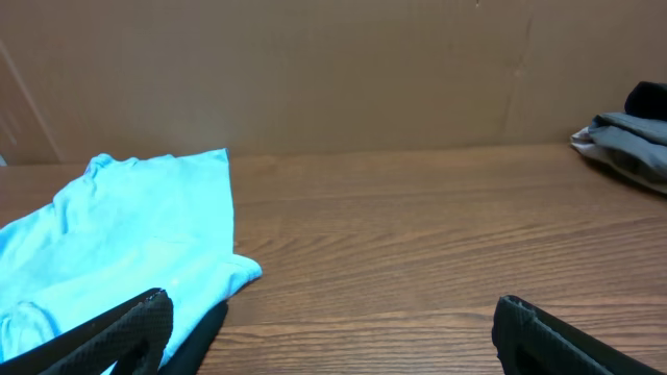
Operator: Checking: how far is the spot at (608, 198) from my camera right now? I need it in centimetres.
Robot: Around 47.5 cm.
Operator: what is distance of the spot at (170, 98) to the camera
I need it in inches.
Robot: That's 21.7 in.
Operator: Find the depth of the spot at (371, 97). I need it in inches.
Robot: Estimated at 22.9 in.
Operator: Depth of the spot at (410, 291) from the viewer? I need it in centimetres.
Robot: It's roughly 32.9 cm from the lens.
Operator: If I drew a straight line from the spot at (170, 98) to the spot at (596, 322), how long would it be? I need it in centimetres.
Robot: Roughly 62.1 cm.
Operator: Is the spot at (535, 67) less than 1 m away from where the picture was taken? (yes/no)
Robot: Yes
